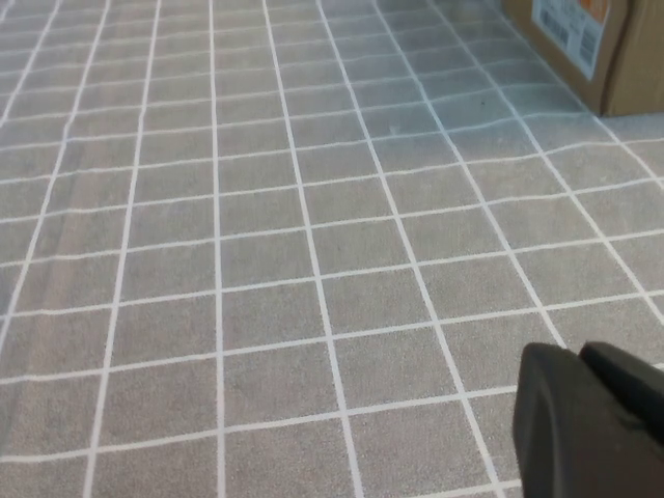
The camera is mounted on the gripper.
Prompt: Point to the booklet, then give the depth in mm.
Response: Not found.

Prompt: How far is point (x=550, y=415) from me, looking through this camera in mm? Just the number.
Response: 83

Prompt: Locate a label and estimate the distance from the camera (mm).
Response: (x=582, y=40), 407 mm

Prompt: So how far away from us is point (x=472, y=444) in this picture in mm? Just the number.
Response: 238

